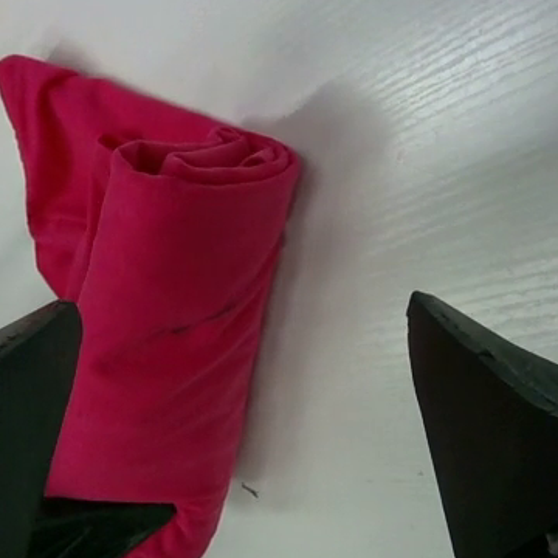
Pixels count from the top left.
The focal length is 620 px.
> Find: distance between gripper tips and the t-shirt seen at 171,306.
Around 0.092m.
